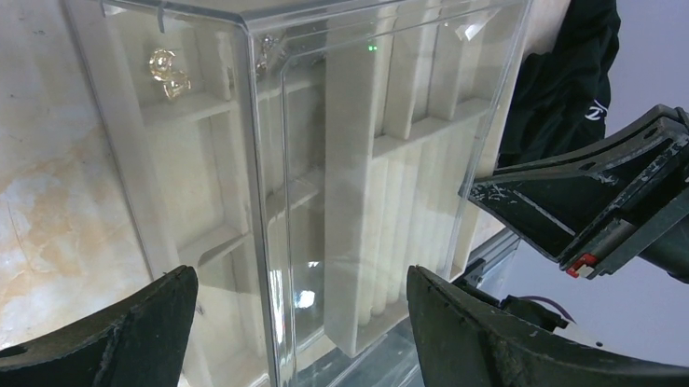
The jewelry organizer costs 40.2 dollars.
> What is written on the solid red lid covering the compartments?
The lid is clear, not red.
> What's the approach-axis offset to the point at (206, 177) from the fingertips in mm? A rough figure will do.
73
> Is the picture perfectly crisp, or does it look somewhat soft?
Somewhat soft
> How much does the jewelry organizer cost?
The jewelry organizer costs 40.2 dollars.
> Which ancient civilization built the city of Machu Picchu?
Machu Picchu was built by the Inca civilization.
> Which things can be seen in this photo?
A compartmented organizer with a transparent cover, a small gold-coloured item, black cloth, a marbled surface and black gripper parts are in view.
